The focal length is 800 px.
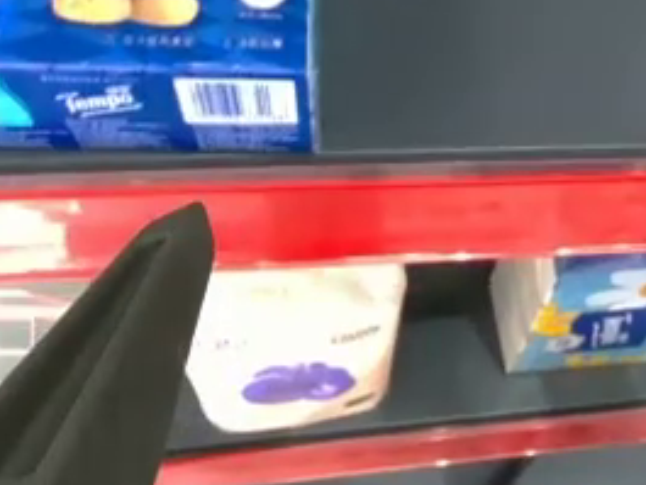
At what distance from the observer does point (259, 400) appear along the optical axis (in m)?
0.623

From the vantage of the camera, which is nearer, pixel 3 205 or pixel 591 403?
pixel 3 205

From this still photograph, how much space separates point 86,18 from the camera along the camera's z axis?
0.270 m

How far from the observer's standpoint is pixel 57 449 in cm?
8.6

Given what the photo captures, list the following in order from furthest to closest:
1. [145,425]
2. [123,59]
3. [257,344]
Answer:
[257,344] → [123,59] → [145,425]

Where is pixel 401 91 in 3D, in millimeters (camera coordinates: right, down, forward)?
(32, -61, 321)

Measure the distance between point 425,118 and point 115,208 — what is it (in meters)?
0.120

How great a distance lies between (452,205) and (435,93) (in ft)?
0.158

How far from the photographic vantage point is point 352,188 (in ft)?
0.982

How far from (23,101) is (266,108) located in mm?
78

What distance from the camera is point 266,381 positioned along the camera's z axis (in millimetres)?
594

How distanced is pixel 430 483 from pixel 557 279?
0.590m

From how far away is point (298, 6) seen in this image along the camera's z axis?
0.271m

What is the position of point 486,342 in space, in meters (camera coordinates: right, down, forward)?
(0.147, 0.090, 0.703)

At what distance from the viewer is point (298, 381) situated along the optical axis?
0.598 meters

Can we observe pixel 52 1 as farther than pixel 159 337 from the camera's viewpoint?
Yes

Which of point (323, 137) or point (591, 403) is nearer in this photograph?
point (323, 137)

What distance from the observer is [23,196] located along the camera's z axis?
304 mm

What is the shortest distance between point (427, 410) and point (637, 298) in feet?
0.704

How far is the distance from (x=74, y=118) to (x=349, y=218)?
0.101 meters

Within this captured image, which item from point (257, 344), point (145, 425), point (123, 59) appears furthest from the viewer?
point (257, 344)

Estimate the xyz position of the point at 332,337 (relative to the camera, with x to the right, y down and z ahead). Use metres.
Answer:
(0.008, 0.065, 0.551)

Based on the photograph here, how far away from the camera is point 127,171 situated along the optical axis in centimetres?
29.8
